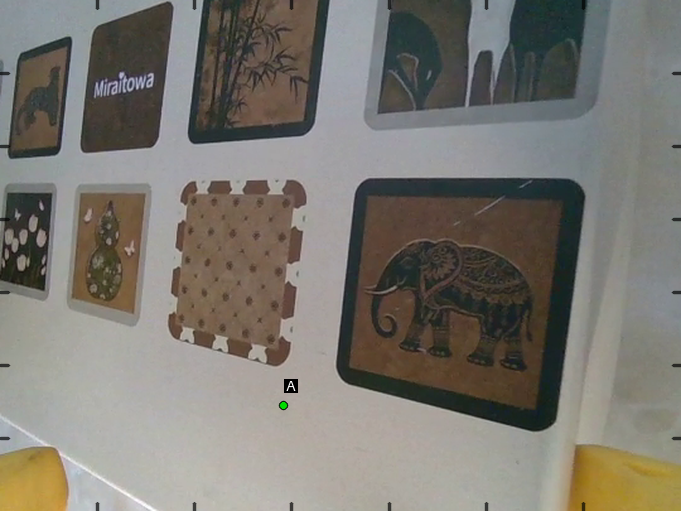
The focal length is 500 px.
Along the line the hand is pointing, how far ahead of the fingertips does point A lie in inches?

0.5 inches

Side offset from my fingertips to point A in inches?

Left by 0.2 inches

